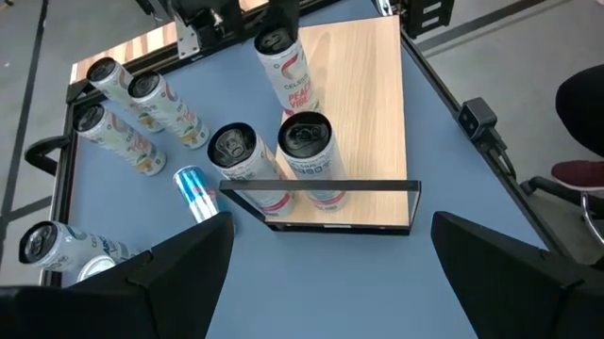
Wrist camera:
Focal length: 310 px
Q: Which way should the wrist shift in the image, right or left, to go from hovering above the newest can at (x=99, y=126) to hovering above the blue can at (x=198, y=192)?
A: Right
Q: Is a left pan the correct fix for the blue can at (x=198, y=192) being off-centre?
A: Yes
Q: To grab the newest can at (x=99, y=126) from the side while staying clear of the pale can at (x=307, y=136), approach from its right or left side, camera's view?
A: Left
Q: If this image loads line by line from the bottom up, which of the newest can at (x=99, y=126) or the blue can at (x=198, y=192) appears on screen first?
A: The blue can
